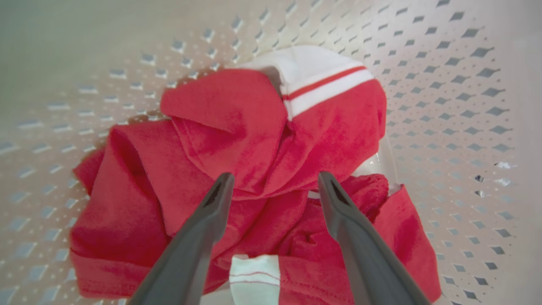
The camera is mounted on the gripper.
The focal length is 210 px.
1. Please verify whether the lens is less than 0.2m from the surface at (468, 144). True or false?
true
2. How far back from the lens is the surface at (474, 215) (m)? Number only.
0.149
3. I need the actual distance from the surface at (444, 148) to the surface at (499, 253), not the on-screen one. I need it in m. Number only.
0.082
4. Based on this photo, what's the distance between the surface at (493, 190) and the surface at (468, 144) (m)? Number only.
0.036
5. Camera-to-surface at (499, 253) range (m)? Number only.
0.134
